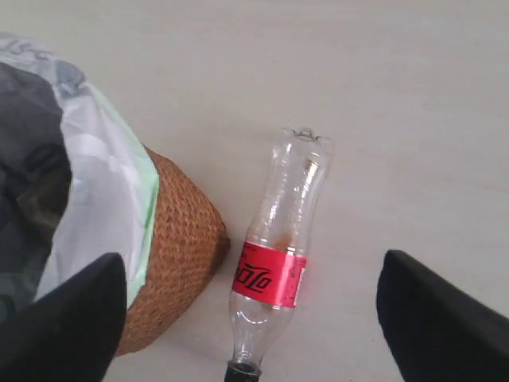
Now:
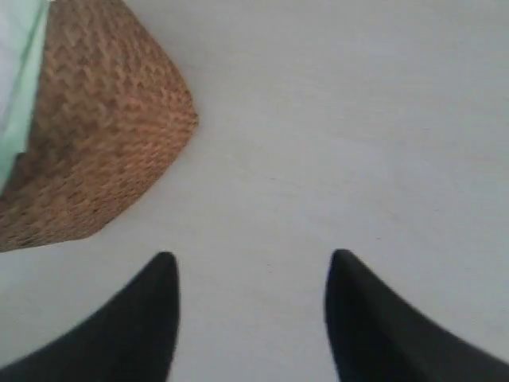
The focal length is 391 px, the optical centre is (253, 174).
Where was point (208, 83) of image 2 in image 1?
[236, 215]
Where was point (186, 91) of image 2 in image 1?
[222, 223]
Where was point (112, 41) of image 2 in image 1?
[182, 201]
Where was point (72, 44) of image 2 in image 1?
[165, 210]
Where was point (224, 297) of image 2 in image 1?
out of view
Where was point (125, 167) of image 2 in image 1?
[184, 286]
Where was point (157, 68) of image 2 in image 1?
[205, 211]
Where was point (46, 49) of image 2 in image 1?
[155, 218]
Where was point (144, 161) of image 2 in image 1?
[195, 280]
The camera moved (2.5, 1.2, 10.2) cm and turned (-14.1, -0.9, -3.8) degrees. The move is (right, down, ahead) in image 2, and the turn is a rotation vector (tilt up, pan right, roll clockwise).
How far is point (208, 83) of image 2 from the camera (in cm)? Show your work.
Same point in image 1: (236, 215)
Lens distortion: small
Corrected for the turn = (236, 215) rotated by (14.1, 0.9, 3.8) degrees = (243, 117)
Disparity in x = 243 − 208 = 35 px
Pixels from centre = 243 − 253 = -10 px
Depth = (focal length × move right − pixels from centre × move ahead) / disparity = (391 × 2.5 − (-10) × 10.2) / 35 = (977.5 − (-102)) / 35 = 1079.5 / 35 = 30.8 cm
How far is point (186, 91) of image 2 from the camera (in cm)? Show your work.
Same point in image 1: (222, 223)
Lens distortion: small
Corrected for the turn = (222, 223) rotated by (14.1, 0.9, 3.8) degrees = (228, 124)
Disparity in x = 228 − 186 = 42 px
Pixels from centre = 228 − 253 = -25 px
Depth = (focal length × move right − pixels from centre × move ahead) / disparity = (391 × 2.5 − (-25) × 10.2) / 42 = (977.5 − (-255)) / 42 = 1232.5 / 42 = 29.3 cm
